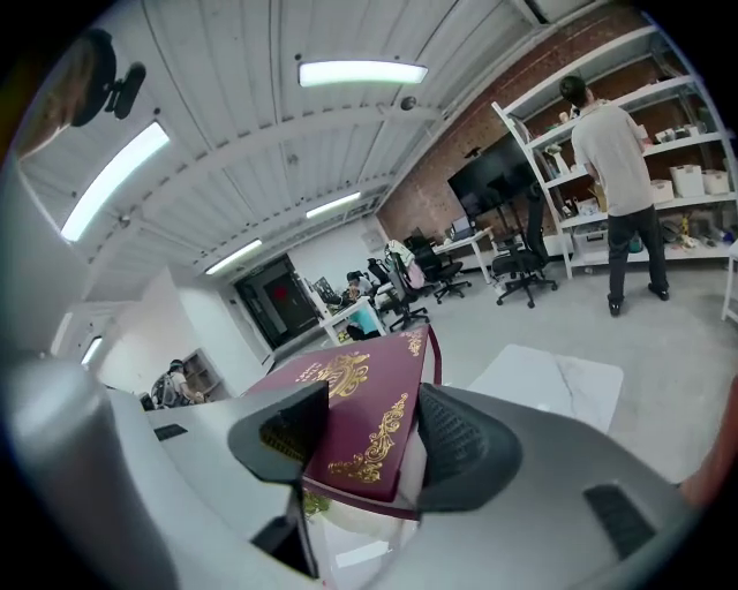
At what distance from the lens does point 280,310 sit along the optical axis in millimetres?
4534

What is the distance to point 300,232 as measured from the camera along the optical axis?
3791 millimetres

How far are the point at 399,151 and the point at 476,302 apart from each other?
317.8 cm

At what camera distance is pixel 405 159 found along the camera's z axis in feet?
10.167

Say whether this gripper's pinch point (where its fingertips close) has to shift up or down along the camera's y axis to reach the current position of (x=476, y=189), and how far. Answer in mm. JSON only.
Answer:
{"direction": "up", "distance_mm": 1498}

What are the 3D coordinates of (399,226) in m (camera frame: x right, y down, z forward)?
(0.654, -1.870, 4.578)

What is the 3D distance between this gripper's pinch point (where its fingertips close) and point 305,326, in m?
5.089

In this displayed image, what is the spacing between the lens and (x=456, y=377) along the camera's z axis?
4.038 feet

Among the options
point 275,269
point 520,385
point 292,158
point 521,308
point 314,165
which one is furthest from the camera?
point 275,269

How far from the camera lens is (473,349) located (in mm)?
1403

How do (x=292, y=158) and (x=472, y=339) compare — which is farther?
(x=292, y=158)

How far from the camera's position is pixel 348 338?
2.661 m

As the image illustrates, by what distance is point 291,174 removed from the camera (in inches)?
84.62

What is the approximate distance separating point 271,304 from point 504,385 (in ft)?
17.112

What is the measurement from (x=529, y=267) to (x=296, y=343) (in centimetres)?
494.3

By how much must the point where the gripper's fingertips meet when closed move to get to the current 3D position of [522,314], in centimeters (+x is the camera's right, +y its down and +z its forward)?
(144.5, 14.2, 128.7)

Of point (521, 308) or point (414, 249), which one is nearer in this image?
point (521, 308)

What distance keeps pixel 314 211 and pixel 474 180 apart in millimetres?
2706

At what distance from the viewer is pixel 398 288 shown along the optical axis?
7.291 feet

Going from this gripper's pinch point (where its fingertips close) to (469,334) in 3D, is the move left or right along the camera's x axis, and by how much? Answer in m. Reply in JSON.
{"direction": "right", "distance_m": 0.960}

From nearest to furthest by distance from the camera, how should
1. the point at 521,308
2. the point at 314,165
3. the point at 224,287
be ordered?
the point at 521,308
the point at 314,165
the point at 224,287

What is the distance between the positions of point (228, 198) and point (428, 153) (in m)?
3.372

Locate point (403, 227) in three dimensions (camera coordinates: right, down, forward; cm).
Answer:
(73.1, -179.4, 446.9)

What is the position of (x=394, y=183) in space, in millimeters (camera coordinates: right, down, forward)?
(445, -2579, 3639)

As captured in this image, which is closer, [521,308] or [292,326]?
[521,308]

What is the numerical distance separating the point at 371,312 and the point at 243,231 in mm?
2921

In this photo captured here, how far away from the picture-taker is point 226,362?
225.8 cm
